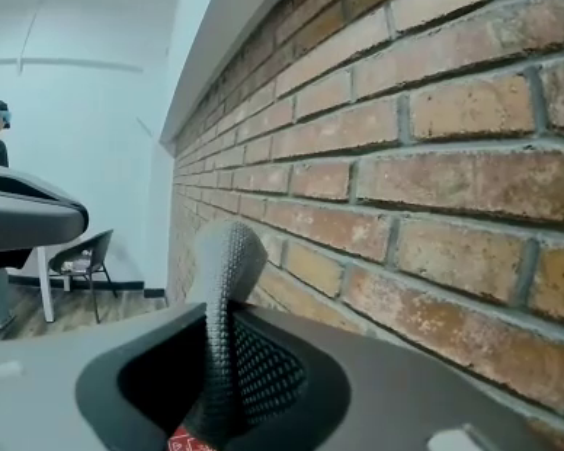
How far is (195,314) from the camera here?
0.289ft

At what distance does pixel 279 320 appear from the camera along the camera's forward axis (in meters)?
0.092

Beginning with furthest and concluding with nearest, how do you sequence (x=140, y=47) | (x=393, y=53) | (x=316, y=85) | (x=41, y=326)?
(x=140, y=47) → (x=41, y=326) → (x=316, y=85) → (x=393, y=53)

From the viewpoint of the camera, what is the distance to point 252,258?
0.379ft

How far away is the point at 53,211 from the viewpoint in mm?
91

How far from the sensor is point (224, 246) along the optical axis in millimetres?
109

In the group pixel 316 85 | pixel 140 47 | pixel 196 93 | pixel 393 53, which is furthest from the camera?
pixel 140 47

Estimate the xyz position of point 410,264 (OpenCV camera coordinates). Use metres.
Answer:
(0.120, 0.037, 0.203)

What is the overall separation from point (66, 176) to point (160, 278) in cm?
126.4

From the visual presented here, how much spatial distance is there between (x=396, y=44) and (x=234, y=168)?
441 mm

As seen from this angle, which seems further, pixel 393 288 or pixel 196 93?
pixel 196 93

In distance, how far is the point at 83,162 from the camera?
4.298 ft

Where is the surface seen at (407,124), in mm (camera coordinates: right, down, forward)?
(126, -92, 197)

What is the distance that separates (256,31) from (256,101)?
20.0 cm

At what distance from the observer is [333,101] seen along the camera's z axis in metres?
0.270

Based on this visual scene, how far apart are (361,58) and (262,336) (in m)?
0.298

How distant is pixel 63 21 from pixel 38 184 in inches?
103.29

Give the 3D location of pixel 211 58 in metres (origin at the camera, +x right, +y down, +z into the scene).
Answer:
(-0.174, -0.467, 0.490)

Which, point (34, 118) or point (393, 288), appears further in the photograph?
point (34, 118)

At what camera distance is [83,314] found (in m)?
1.211

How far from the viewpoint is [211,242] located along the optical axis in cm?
11.2

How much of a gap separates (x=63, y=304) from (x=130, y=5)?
2904 mm
